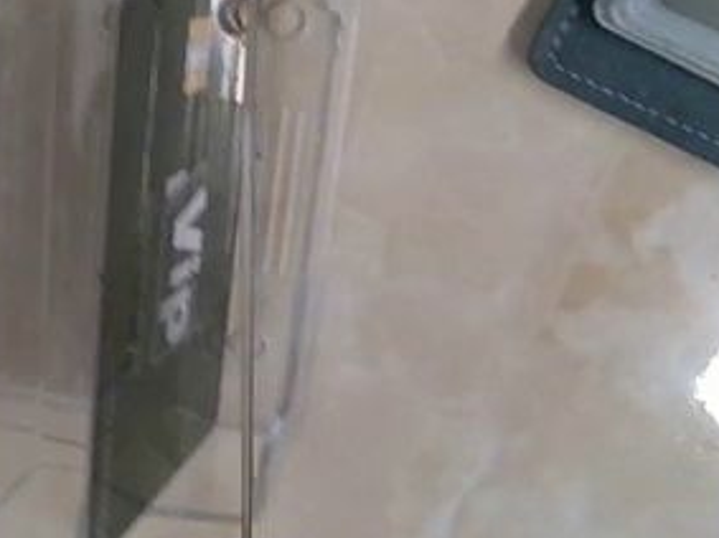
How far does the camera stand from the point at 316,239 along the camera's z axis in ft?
0.604

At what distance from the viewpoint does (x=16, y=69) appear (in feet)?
0.559

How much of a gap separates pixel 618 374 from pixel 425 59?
0.229 ft

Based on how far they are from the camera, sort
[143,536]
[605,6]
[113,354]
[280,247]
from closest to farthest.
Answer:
[113,354]
[605,6]
[280,247]
[143,536]

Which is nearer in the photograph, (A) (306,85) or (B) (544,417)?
(A) (306,85)

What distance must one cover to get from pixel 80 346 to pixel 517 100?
0.093 m

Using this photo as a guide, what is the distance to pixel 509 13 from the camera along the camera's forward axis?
171 millimetres

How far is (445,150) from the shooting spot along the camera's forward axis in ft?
0.587

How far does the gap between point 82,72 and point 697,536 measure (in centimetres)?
14.8

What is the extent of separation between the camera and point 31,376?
0.631 ft

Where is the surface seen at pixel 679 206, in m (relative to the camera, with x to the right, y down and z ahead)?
(0.056, -0.011, 0.183)

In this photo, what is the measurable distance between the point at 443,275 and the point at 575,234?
0.080 ft

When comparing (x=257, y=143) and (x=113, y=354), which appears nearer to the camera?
(x=113, y=354)

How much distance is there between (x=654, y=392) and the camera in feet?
0.640

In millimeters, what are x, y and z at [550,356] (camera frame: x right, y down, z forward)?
(35, 16, 193)

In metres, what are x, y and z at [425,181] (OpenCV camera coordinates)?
(0.011, -0.016, 0.181)

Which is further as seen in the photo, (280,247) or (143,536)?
(143,536)

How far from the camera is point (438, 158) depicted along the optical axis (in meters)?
0.179

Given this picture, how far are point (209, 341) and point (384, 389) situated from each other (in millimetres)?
37

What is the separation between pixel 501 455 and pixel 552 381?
18mm

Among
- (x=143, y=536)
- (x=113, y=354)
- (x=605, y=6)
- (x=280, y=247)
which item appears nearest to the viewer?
(x=113, y=354)

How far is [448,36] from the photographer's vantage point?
172mm

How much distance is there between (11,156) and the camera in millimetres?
175
